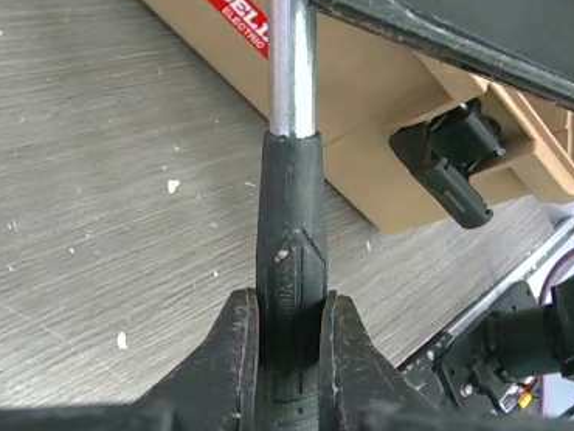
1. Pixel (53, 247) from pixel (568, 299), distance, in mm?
Around 397 millimeters, point to point.
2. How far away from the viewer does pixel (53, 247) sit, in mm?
Roughly 328 millimeters from the viewpoint.
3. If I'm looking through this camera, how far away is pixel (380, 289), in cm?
The depth is 50 centimeters.
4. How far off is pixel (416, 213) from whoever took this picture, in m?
Its depth is about 0.46 meters.
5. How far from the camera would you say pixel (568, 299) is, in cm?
It's 49 centimeters away.
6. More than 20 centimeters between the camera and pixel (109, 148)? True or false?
true
